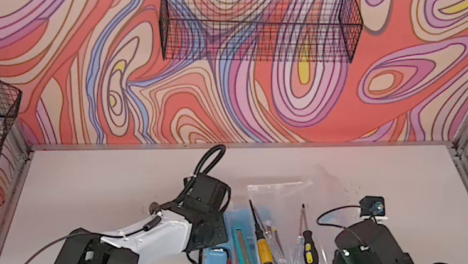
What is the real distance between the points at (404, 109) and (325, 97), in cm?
21.9
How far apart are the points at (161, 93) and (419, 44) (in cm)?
62.4
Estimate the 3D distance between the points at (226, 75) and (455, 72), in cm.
56.1
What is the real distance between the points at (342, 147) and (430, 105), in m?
0.245
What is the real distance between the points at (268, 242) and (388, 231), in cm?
31.8
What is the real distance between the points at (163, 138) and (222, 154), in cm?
40.7
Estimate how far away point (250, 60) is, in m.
1.103
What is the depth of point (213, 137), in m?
1.266
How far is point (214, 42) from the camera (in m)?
1.058
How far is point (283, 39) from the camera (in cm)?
105.6
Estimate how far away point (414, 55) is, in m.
1.083
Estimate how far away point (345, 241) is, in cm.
58.7
